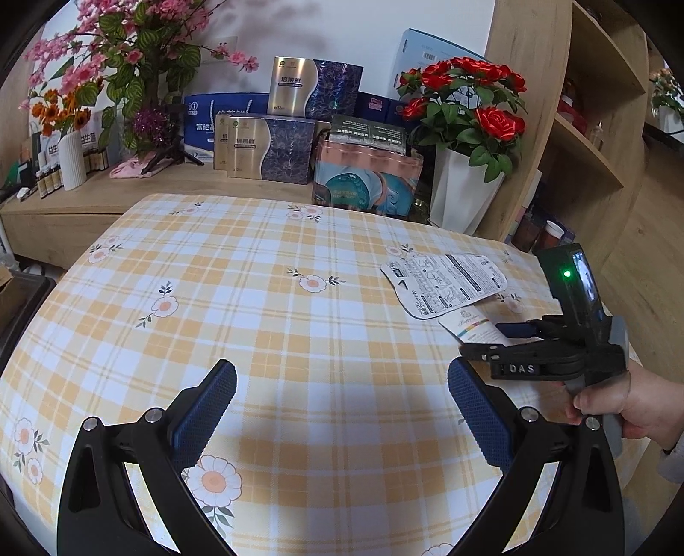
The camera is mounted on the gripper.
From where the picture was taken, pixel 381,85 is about 0.606 metres away.
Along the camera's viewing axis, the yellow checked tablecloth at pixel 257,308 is 0.256 metres out.
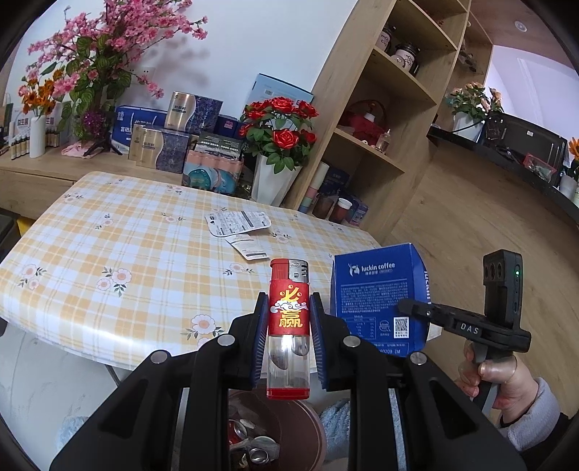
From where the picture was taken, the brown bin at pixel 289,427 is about 0.414 metres away.
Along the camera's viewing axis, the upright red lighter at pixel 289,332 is 0.110 metres out.
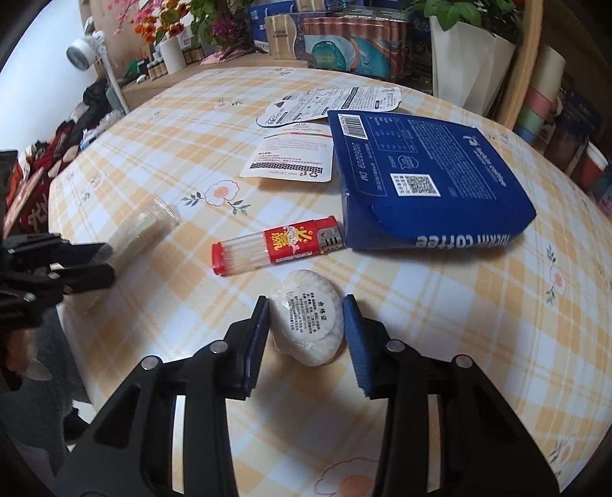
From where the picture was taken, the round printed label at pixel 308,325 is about 0.110 metres away.
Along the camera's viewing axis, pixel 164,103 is 0.372 metres out.
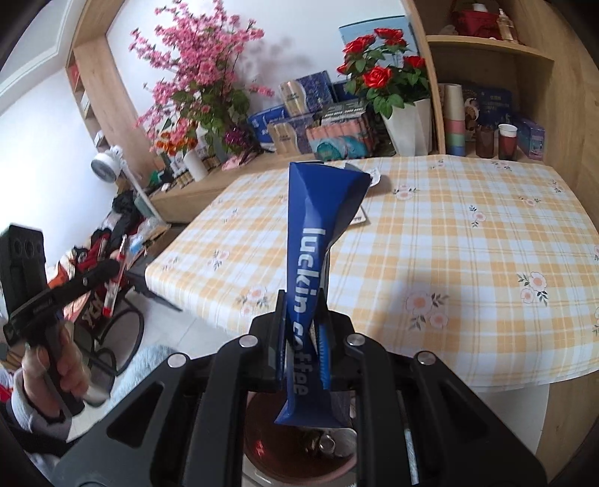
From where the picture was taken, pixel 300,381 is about 0.088 metres away.
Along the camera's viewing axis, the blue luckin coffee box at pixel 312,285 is 0.091 metres out.
